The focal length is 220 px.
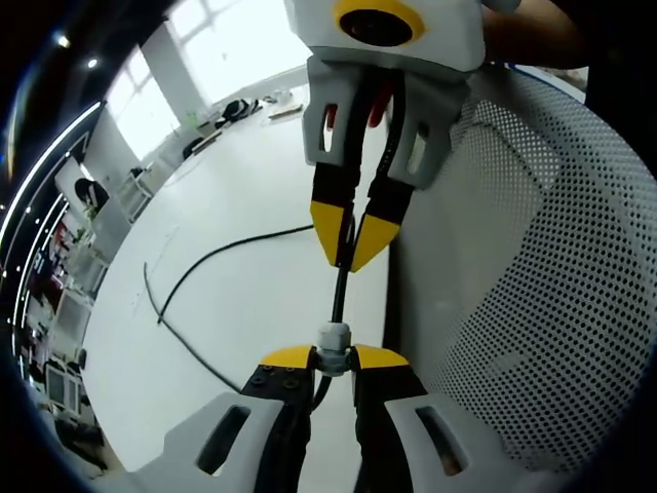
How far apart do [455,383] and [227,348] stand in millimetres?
280

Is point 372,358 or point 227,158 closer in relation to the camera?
point 372,358

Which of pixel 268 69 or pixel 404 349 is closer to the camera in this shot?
pixel 404 349

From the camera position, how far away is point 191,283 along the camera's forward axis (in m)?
0.35

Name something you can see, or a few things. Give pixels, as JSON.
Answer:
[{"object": "small white cable gland", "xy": [333, 344]}]

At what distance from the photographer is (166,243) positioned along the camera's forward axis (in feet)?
1.57

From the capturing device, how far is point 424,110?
81mm

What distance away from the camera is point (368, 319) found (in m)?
0.23

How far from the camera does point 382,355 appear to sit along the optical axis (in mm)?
94

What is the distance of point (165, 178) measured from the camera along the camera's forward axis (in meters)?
2.41

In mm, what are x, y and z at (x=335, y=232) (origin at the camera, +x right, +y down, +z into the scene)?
(2, -9, 128)

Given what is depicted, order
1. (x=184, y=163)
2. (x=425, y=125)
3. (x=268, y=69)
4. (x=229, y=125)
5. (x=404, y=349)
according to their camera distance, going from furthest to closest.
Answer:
(x=268, y=69) → (x=229, y=125) → (x=184, y=163) → (x=404, y=349) → (x=425, y=125)

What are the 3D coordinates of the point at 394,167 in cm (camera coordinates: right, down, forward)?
(3.1, -4.0, 10.0)

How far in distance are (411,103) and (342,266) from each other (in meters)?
0.10

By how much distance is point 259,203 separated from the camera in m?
0.43

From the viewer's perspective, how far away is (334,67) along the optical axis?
83mm

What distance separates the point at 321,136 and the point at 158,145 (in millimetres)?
3865

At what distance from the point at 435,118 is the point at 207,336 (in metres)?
0.36
